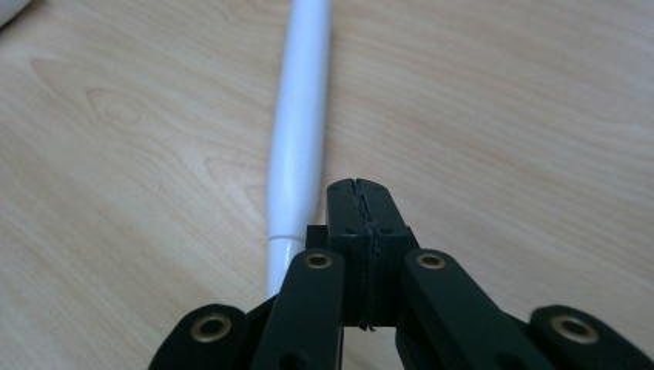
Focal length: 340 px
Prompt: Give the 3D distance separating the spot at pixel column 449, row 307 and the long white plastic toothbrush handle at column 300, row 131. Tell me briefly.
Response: 0.12 meters

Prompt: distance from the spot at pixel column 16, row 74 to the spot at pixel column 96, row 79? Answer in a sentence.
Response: They're about 0.06 meters apart.

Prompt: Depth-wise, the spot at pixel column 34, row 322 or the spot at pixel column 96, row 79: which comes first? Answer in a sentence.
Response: The spot at pixel column 34, row 322 is closer.

